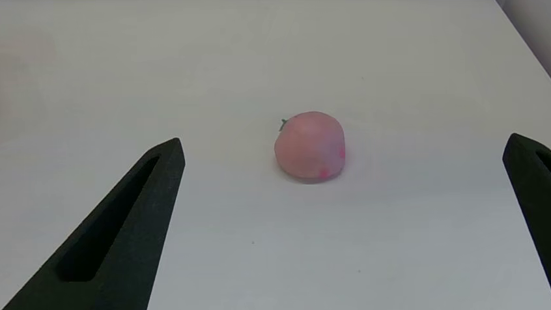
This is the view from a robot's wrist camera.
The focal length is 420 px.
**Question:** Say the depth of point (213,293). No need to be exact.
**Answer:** about 30 cm

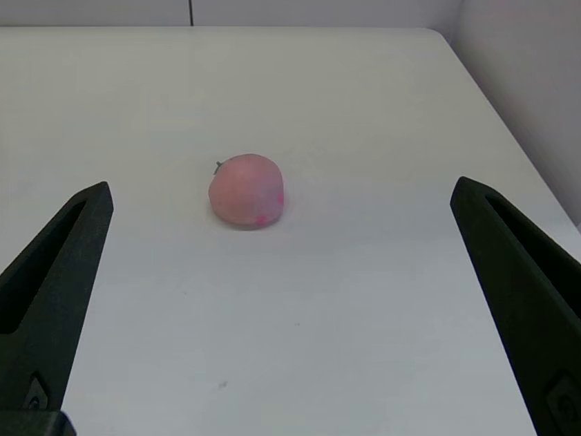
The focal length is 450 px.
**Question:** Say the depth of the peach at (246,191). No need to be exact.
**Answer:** about 34 cm

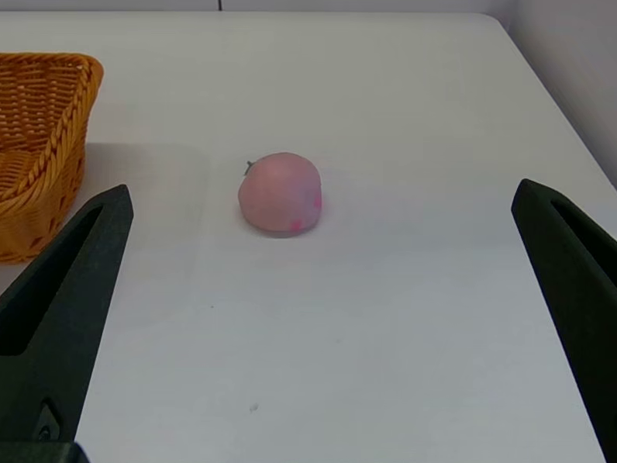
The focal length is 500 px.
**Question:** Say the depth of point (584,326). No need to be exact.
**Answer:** about 10 cm

